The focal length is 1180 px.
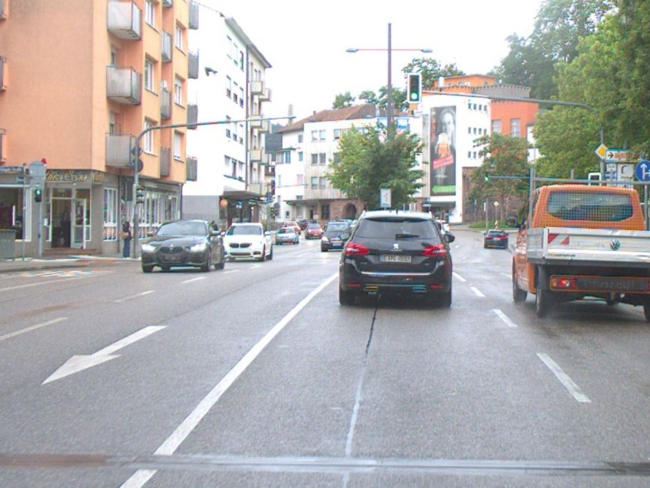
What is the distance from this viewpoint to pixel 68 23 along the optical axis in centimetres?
5147

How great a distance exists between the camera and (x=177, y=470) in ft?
23.0

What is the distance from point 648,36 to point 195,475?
33.4 meters

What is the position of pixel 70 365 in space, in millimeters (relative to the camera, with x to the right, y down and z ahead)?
(-2288, 1043, 10966)

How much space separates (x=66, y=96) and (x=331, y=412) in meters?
44.8

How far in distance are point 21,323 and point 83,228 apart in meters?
39.3

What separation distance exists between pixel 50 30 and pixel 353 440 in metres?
46.4

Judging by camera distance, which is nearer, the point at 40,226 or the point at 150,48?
the point at 40,226

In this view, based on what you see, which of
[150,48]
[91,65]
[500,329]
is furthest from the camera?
[150,48]

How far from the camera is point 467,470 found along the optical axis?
6.78 meters

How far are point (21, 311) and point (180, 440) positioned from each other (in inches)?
382

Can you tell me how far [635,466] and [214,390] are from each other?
3.76 meters

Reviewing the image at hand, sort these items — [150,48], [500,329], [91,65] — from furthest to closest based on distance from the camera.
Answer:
[150,48] > [91,65] > [500,329]

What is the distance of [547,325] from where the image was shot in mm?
15114

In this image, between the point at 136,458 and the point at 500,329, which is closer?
the point at 136,458

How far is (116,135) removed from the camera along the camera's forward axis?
5391 cm

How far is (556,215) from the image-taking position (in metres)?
17.8

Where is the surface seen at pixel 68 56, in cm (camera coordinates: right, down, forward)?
(-1094, -768, 5154)

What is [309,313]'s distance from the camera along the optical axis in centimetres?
1590

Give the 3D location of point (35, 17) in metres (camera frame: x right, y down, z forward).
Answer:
(-12.32, -9.25, 51.56)

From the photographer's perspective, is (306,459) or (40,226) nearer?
(306,459)

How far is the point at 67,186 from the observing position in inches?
2121

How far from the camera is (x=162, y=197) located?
67.3 meters
